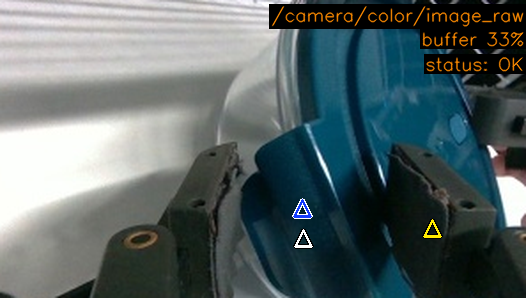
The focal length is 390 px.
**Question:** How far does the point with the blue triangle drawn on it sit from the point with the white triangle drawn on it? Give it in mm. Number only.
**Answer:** 8

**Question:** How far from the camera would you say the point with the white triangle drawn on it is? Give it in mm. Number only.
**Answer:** 93

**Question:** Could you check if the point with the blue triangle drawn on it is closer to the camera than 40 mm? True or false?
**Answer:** False

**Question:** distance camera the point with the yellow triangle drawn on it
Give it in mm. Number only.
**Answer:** 74

